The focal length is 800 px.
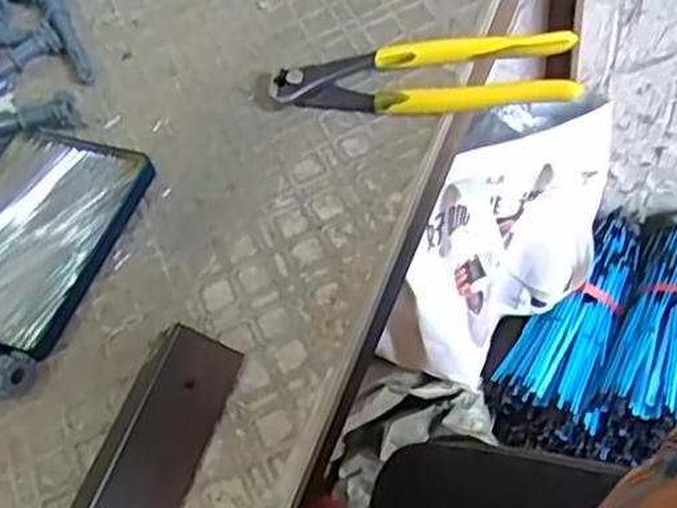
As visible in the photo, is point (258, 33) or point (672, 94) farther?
point (672, 94)

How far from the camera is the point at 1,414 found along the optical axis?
1.285ft

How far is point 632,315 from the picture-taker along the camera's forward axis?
0.966 metres

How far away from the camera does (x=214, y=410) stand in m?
0.367

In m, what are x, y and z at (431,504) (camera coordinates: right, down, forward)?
(0.069, 0.186, 0.587)

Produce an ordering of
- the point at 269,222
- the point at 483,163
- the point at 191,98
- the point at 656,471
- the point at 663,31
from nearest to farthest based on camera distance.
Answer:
the point at 656,471 < the point at 269,222 < the point at 191,98 < the point at 483,163 < the point at 663,31

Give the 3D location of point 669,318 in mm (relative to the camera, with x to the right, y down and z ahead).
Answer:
(388, 76, 937)

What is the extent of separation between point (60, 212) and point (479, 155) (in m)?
0.415

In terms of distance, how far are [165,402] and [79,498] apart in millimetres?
58

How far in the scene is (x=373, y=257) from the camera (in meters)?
0.401

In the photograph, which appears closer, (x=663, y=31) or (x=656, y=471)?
(x=656, y=471)

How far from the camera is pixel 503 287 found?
3.140 feet

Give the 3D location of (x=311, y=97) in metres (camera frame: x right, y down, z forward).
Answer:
(-0.015, -0.087, 0.454)

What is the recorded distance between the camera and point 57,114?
0.478m

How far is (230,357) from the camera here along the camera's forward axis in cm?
37.7

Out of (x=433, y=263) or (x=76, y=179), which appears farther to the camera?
(x=433, y=263)

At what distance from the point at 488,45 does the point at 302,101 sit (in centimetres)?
10.7

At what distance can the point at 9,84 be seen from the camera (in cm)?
51.6

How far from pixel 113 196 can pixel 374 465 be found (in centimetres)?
62.2

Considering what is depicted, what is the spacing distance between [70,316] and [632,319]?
0.737m

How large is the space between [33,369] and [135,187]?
116 mm

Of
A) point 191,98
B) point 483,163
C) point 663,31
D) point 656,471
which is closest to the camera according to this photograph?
point 656,471

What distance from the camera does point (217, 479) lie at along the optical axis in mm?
353
